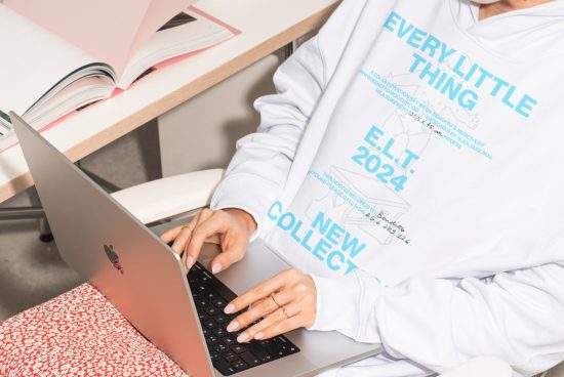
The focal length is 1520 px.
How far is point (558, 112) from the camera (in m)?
1.94
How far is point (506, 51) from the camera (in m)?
1.99
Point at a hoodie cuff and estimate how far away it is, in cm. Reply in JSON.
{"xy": [245, 197], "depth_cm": 213.4}
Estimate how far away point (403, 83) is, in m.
2.08
